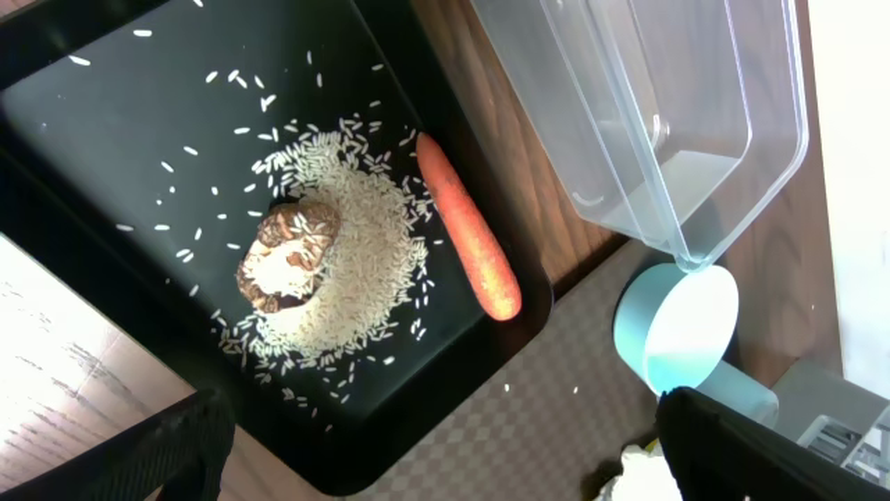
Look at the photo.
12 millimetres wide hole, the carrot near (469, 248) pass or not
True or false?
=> false
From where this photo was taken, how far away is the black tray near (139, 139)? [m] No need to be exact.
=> Somewhere near 0.21 metres.
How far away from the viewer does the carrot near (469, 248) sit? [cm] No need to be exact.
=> Depth: 28 centimetres.
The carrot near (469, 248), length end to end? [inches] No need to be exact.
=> It's 5 inches long.
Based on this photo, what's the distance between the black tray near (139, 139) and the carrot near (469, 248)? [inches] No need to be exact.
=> Approximately 7 inches.
